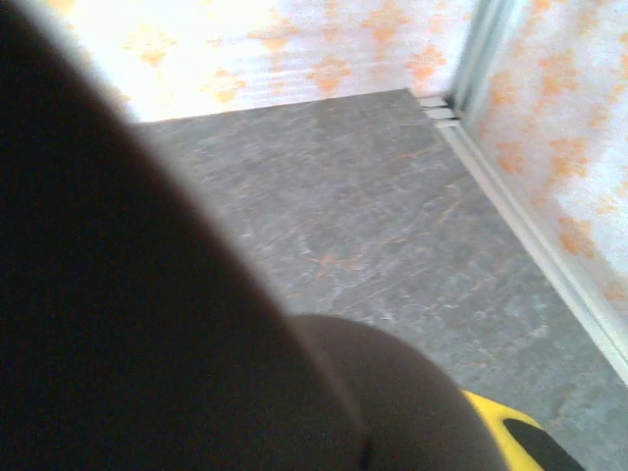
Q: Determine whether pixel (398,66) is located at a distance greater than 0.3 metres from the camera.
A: Yep
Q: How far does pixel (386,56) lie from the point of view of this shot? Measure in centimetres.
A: Looks like 51.7 centimetres.
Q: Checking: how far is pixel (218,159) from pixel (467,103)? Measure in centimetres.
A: Close to 37.6 centimetres.
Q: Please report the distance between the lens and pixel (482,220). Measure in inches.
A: The camera is 16.4 inches from pixel (482,220).
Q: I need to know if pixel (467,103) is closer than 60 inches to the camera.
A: Yep
